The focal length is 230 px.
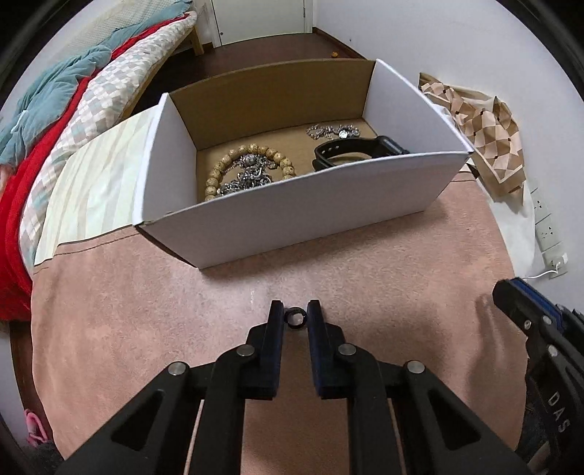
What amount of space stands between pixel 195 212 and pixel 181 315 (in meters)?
0.086

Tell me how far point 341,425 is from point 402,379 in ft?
0.262

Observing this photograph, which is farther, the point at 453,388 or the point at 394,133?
the point at 394,133

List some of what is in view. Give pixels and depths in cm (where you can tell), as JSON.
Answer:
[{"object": "wooden bead bracelet", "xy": [237, 164]}, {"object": "pendant", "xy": [331, 131], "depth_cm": 18.7}, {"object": "black watch", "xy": [362, 151], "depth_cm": 16.5}, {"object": "pink blanket", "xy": [145, 292], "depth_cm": 14.0}, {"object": "open white cardboard box", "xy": [292, 204], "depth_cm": 10.0}, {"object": "small dark ring", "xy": [295, 317]}]

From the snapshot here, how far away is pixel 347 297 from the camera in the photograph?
0.137 metres

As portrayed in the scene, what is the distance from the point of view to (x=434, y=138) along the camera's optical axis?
0.378ft

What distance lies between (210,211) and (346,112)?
177 mm

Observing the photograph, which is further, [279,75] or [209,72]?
[209,72]

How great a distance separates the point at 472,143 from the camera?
1.580 ft

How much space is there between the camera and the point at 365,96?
17.1 centimetres

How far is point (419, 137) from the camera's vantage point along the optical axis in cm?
12.9

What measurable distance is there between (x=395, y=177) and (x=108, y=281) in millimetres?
224

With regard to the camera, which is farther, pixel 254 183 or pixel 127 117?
pixel 127 117

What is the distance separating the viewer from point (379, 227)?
15.3 cm

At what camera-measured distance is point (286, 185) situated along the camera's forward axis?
3.36 inches

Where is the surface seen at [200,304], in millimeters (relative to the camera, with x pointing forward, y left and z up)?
(137, 62, -37)

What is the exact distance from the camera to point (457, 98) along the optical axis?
1.580ft

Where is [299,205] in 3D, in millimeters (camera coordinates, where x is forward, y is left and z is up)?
(103, -3, 20)
